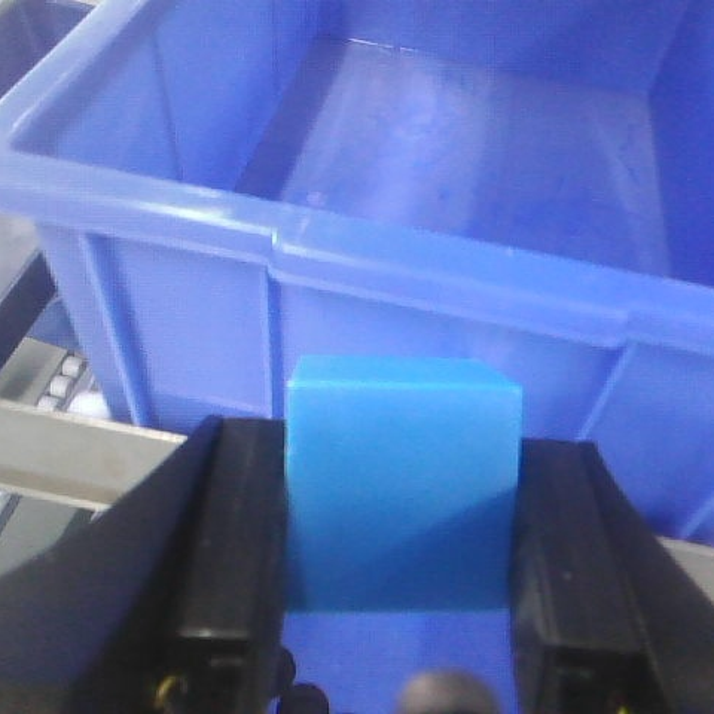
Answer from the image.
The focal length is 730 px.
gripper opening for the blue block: 3.3 cm
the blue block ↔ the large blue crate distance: 16.1 cm
